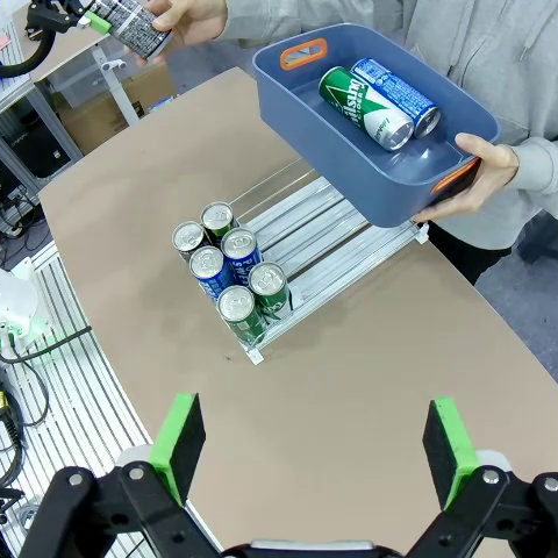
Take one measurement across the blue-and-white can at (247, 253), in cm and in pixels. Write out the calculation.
Physical size ~ 4.5 cm
Endpoints: (230, 262), (258, 249)
Apparent size = sqrt((258 - 230)**2 + (262 - 249)**2) = 31 px
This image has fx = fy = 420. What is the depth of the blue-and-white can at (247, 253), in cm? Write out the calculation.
Distance from the camera = focal length * physical size / apparent size = 420 * 4.5 / 31 = 61.0 cm
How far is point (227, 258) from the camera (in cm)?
59.8
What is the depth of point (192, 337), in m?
0.694
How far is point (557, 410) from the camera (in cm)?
60.4
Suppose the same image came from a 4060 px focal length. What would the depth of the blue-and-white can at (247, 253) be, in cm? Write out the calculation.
Distance from the camera = focal length * physical size / apparent size = 4060 * 4.5 / 31 = 589.4 cm
